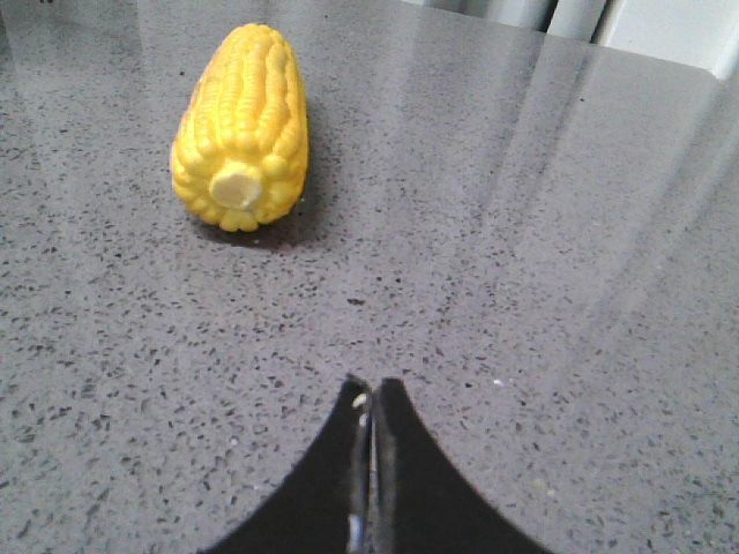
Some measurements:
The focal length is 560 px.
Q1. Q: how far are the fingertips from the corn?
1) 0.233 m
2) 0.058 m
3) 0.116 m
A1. 3

